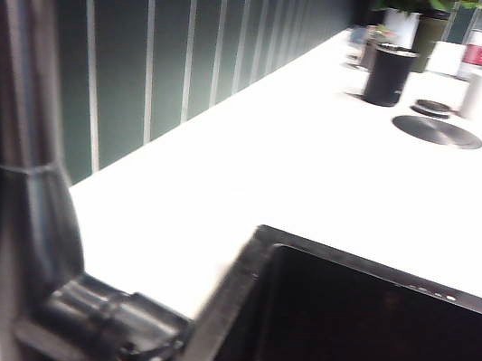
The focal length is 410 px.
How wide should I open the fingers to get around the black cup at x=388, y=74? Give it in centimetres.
My estimate is 7.3 centimeters.
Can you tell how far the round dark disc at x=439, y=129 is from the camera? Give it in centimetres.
It's about 76.7 centimeters away.
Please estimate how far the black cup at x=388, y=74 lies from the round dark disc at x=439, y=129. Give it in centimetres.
Roughly 15.3 centimeters in a straight line.
